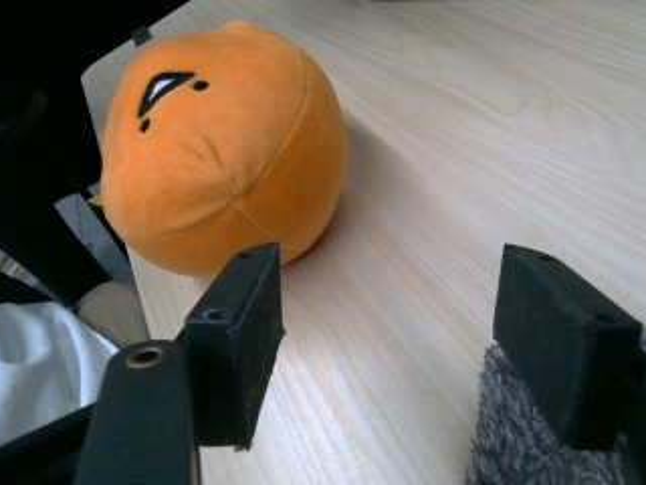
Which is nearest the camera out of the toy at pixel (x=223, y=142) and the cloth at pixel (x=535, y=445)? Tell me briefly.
The cloth is nearer the lens.
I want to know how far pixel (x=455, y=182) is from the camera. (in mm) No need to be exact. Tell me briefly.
Its depth is about 224 millimetres.
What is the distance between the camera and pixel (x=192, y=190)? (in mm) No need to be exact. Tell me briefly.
About 166 millimetres.
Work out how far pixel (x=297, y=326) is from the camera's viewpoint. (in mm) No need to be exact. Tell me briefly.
I'd say 211 millimetres.
